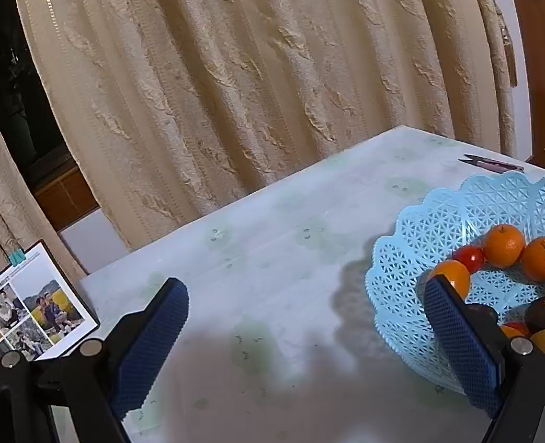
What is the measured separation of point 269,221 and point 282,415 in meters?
0.282

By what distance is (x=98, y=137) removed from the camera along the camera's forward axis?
1.980 feet

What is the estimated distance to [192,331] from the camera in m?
0.327

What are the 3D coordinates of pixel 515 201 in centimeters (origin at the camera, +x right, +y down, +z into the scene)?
(22.4, -1.3, 23.6)

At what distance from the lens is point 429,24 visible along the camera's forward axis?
639 mm

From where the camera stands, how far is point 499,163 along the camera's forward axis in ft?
1.101

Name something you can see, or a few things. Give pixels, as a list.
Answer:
- clipped photo card [15,316]

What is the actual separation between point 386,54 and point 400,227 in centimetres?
59.3

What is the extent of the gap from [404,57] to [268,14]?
0.380 meters

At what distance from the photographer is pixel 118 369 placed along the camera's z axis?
0.230 feet

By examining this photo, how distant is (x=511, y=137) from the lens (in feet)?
2.642

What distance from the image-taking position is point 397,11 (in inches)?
25.11

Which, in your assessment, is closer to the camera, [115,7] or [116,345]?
[116,345]

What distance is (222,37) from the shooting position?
0.628m

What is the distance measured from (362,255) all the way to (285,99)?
474mm

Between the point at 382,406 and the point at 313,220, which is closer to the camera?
the point at 382,406

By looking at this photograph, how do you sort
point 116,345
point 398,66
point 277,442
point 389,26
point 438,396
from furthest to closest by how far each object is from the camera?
point 398,66 → point 389,26 → point 277,442 → point 438,396 → point 116,345

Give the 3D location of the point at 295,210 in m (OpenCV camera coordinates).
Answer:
(0.032, -0.015, 0.450)
